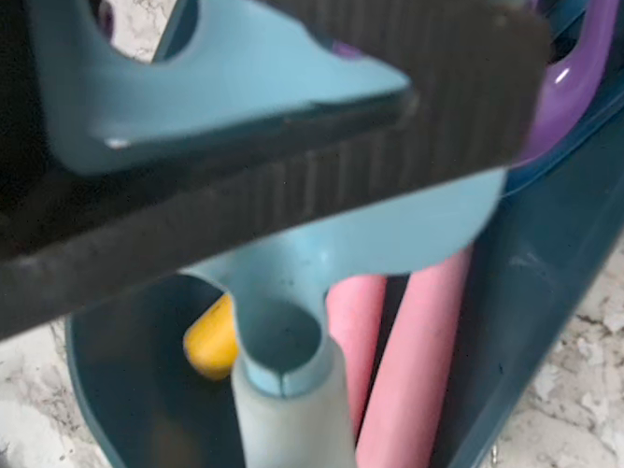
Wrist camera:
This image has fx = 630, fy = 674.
Pick the farther one: the spot at 123,455 or the spot at 18,442.
Answer:
spot at 18,442
please estimate depth for the spot at 485,423
Use millimetres. No need to be exact. Just the number.
Answer:
147
Is it the spot at 2,405 or the spot at 398,433 that's farther from the camera?
Answer:
spot at 2,405
does the spot at 413,188 sit closer to the lens than the spot at 623,401 does
(Y/N)
Answer:
Y
In the actual world, the spot at 413,188 is how far from the spot at 623,401 (millimetres)? No need to be exact. Just the number.
Answer:
151
How far do you reckon the spot at 485,423 is from the spot at 18,442 (millimetres)? No need to be exact. Just the number.
Answer:
331
